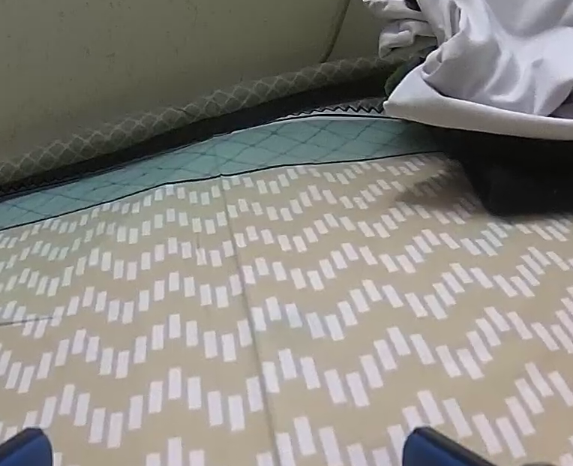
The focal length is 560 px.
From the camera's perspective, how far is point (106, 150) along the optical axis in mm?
425

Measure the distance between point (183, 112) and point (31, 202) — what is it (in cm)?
14.0

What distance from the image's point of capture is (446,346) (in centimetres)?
20.9

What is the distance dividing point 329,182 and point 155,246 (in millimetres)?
115

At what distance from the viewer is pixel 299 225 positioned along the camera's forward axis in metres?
0.302

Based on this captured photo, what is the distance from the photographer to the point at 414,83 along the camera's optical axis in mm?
307

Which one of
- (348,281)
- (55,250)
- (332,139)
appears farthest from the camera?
(332,139)

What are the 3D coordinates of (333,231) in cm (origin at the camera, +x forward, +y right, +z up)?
(29.3, 2.5, 0.1)

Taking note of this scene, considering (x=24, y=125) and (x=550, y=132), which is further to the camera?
(x=24, y=125)

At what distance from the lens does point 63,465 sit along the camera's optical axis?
17.2 cm

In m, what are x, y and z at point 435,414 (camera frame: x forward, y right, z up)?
(0.180, 0.052, -0.061)

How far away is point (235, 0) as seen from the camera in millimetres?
446

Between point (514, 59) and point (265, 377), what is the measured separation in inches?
9.53

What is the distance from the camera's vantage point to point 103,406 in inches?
7.73

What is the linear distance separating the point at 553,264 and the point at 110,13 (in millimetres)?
376

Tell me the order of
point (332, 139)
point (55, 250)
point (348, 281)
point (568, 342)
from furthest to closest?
point (332, 139) → point (55, 250) → point (348, 281) → point (568, 342)

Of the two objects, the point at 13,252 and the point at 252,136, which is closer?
the point at 13,252

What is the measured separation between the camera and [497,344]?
20.7 cm

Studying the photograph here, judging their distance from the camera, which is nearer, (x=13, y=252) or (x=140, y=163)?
(x=13, y=252)

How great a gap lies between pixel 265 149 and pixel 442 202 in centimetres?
13.8

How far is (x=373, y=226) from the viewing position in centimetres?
29.5

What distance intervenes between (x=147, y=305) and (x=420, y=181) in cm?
18.2

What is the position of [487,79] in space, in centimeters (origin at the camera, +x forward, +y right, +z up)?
(30.0, 11.6, 9.0)
